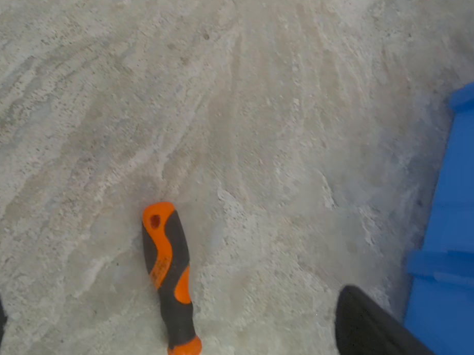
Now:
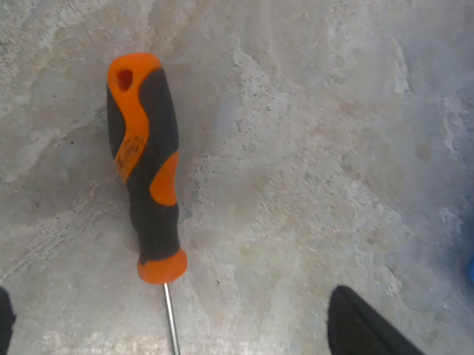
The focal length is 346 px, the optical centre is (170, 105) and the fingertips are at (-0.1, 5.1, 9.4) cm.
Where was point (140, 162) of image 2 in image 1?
[167, 274]
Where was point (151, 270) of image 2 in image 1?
[177, 352]
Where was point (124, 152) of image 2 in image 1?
[157, 269]
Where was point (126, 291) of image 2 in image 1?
out of view
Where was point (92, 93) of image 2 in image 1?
[129, 228]
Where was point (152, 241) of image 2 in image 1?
[178, 330]
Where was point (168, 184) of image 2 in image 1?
[185, 288]
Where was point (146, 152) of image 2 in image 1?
[171, 267]
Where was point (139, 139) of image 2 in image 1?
[166, 259]
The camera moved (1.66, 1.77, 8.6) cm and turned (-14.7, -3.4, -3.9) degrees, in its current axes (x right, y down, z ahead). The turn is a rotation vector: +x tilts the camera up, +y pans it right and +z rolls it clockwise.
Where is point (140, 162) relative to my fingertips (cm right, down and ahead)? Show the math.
In image 1: (167, 274)
Lens distortion: small
Without the rotation = (167, 274) rotated by (14.7, 3.4, 3.9) degrees = (179, 175)
Shift in x = 179 - 140 = 39 px
Pixels from centre = 179 - 170 = 9 px
Depth = (focal length * move right - pixels from centre * move ahead) / shift = (346 * 1.66 - 9 * 8.6) / 39 = (574.36 - 77.4) / 39 = 496.96 / 39 = 12.7 cm
Right of the camera: about -1.1 cm
Down from the camera: about 1.9 cm
From the fingertips = (right, down, depth) - fingertips = (-1.1, 1.9, 12.7) - (-0.1, 5.1, 9.4) = (-1.0, -3.2, 3.3) cm
Would closing now pinch that exact spot? no
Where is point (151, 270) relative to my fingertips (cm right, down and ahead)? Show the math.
In image 1: (177, 352)
Lens distortion: small, but non-square pixels can throw off triangulation
Estimated depth: about 12.9 cm
Right of the camera: about -0.7 cm
Down from the camera: about 5.7 cm
From the fingertips = (right, down, depth) - fingertips = (-0.7, 5.7, 12.9) - (-0.1, 5.1, 9.4) = (-0.6, 0.6, 3.5) cm
Would closing now pinch that exact spot? no
